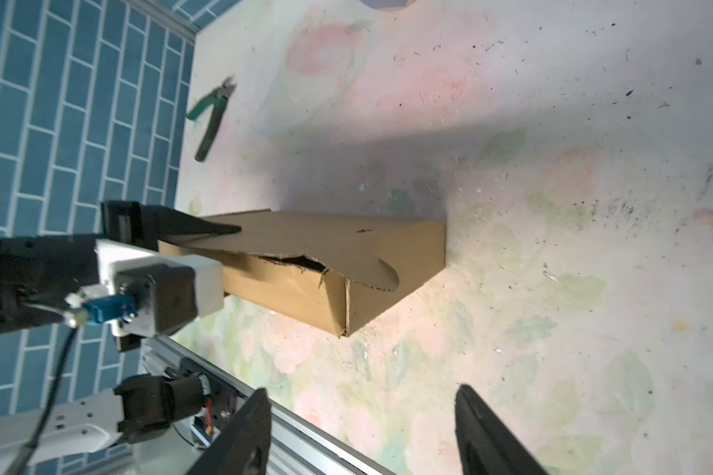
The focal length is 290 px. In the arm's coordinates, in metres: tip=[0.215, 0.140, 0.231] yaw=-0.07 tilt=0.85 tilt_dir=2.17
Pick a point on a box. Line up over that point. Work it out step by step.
Box: pixel (326, 270)
Where the gripper would land: (492, 327)
Gap right in the image ≈ -0.049 m
Gap up in the image ≈ 0.043 m
Image right, in the arm's axes = (cos(yaw), sin(yaw)) = (cos(-0.07), sin(-0.07)) = (0.998, -0.070)
Image up, in the arm's axes = (-sin(yaw), cos(yaw)) = (0.070, 0.998)
Move = gap right * image right + gap up * image up = -0.049 * (0.998, -0.070) + 0.043 * (0.070, 0.998) = (-0.046, 0.046) m
Target = tip + move = (0.215, 0.140) + (-0.046, 0.046) = (0.169, 0.186) m
Length of the move = sqrt((-0.046)^2 + 0.046^2) = 0.065 m
Lined up before the move (within 0.02 m)? 0.065 >= 0.02, so no
